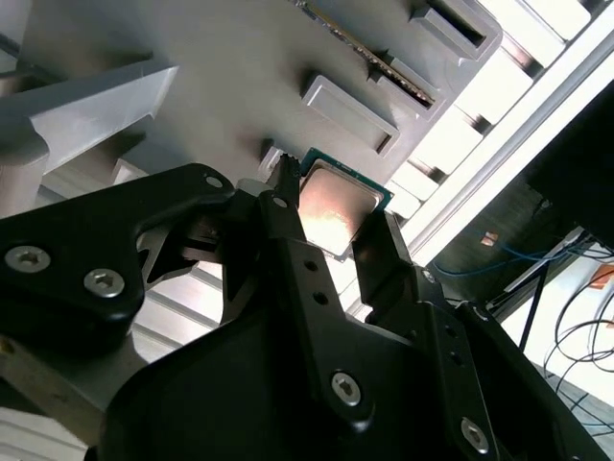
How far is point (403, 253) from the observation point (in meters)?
0.133

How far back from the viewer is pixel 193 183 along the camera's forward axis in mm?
105

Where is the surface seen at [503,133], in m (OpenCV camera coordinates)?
(0.123, -0.059, 0.234)

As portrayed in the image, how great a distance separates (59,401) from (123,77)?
0.144 metres

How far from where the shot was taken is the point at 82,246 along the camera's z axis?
7.1cm

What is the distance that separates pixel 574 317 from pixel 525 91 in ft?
4.321

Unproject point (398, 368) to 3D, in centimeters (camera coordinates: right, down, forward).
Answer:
(2.0, 3.1, 8.3)

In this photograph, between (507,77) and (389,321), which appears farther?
(507,77)

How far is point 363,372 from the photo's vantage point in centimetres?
7.0

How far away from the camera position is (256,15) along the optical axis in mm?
199

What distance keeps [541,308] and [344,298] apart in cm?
118.9

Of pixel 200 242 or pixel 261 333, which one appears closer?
pixel 261 333

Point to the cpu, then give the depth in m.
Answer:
(336, 207), 0.152 m

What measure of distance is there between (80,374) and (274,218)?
0.058 metres

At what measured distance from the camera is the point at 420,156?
0.241 meters

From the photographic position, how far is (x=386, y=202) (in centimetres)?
15.0

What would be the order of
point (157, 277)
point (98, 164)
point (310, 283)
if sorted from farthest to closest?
point (98, 164) > point (157, 277) > point (310, 283)

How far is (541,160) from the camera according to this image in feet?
3.645
